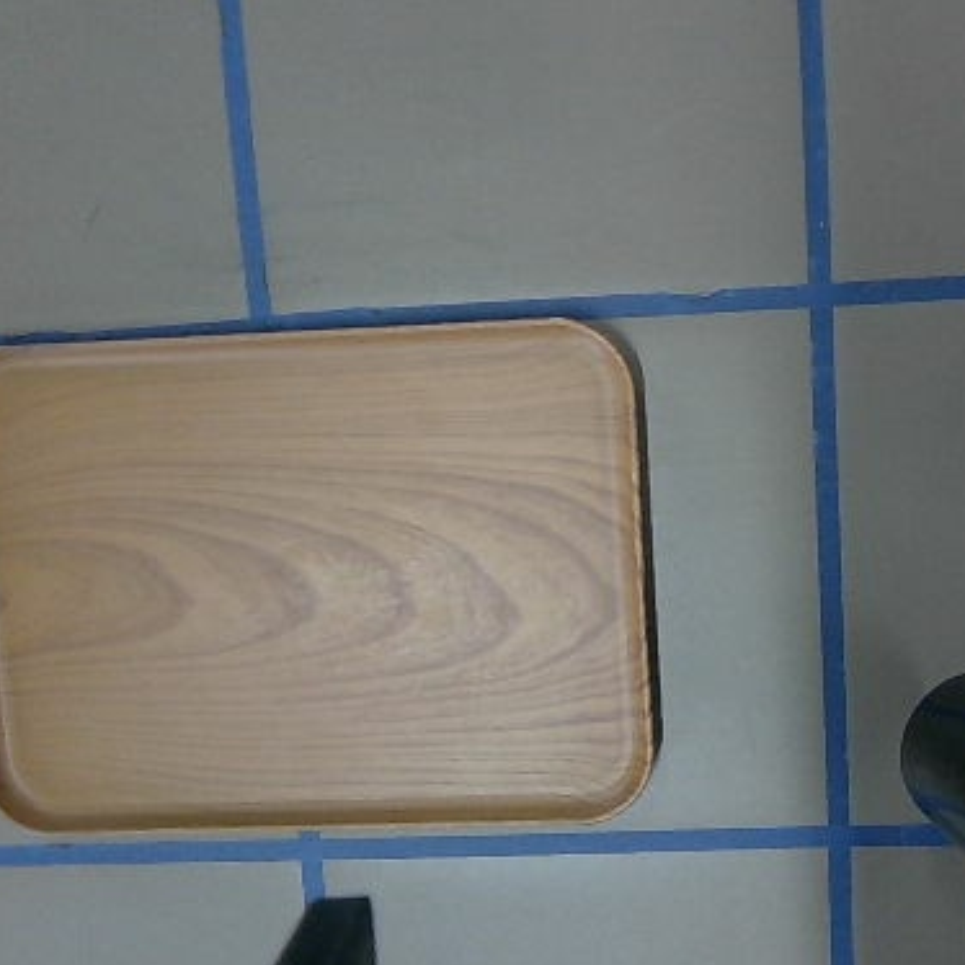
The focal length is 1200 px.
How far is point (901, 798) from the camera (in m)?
0.54
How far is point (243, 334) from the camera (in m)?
0.53
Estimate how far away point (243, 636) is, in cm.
54.1
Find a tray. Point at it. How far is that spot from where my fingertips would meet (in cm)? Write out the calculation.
Where the fingertips would meet: at (731, 924), depth ≈ 16.0 cm
Tray: at (313, 579), depth ≈ 53.6 cm
Forward = object depth - fingertip depth = 53.6 - 16.0 = 37.6 cm
Right of the fingertips ≈ -15.8 cm
Down from the fingertips ≈ -2.0 cm
Total distance = √(forward² + right² + down²) = √(37.6² + (-15.8)² + (-2.0)²) = 40.8 cm
